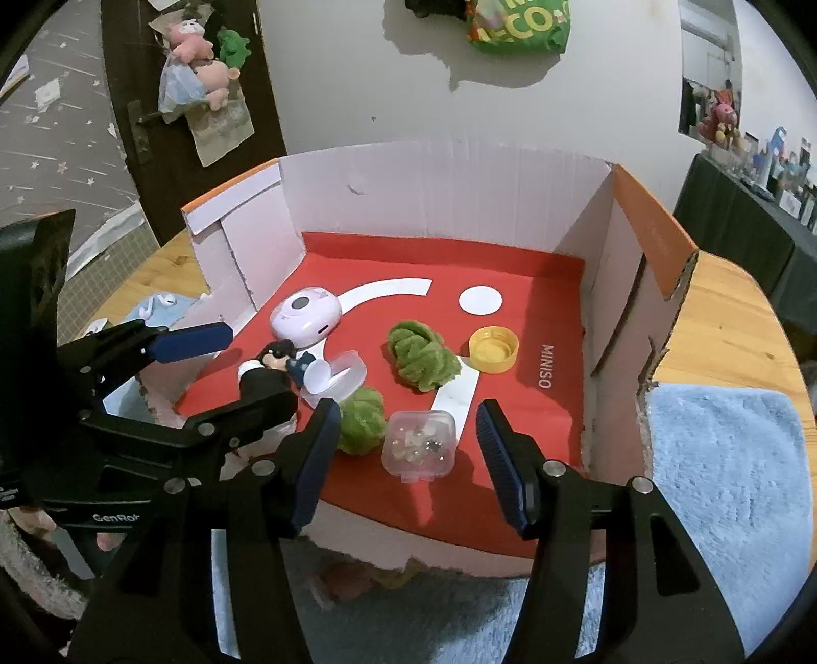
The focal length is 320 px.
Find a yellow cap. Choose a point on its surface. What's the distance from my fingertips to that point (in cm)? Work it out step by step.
Where the fingertips would meet: at (408, 413), depth ≈ 12.9 cm
Yellow cap: at (491, 347), depth ≈ 18.8 cm
Ahead = object depth - fingertip depth = 18.8 - 12.9 = 5.9 cm
Right of the fingertips ≈ 5.2 cm
Down from the fingertips ≈ -2.4 cm
Straight-line distance = √(ahead² + right² + down²) = √(5.9² + 5.2² + (-2.4)²) = 8.2 cm
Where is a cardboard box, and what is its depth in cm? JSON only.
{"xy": [455, 194], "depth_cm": 22.0}
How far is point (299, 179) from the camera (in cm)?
25.0
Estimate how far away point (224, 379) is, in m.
0.20
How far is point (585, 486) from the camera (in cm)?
6.6
